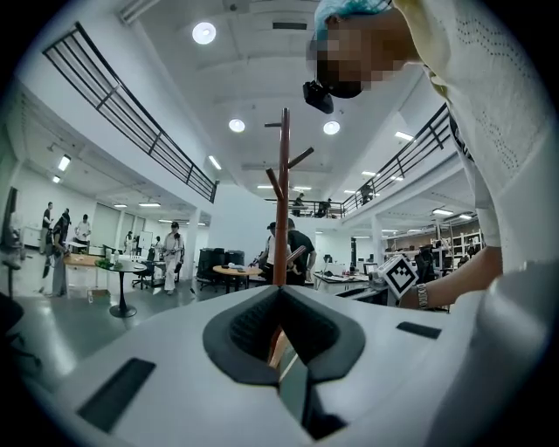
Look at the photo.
Depth order question: does the spot at pixel (244, 115) come after the stand at (281, 202) going away from the camera?
Options: Yes | No

Yes

Which is further into the scene, the spot at pixel (161, 270) or the spot at pixel (236, 110)?
Options: the spot at pixel (161, 270) | the spot at pixel (236, 110)

the spot at pixel (236, 110)

Estimate how far the stand at (281, 202) lies from the spot at pixel (256, 182) in the physical scene.
Options: 9.6 m | 6.4 m

9.6 m

What's the as-the-crow-flies distance from the spot at pixel (161, 270) to the spot at pixel (236, 110)?
Options: 6.1 m | 2.9 m

6.1 m

From the camera's viewpoint, is the spot at pixel (220, 254) closer in than the spot at pixel (256, 182)?
Options: Yes | No

Yes

Ranking the spot at pixel (348, 260) and the spot at pixel (178, 118) by distance from the camera, which comes out farther?
Options: the spot at pixel (178, 118) | the spot at pixel (348, 260)

the spot at pixel (348, 260)

Please estimate how far the spot at pixel (244, 115) lies from the spot at pixel (348, 260).
Options: 13.0 m | 19.7 m | 5.6 m | 8.6 m

8.6 m

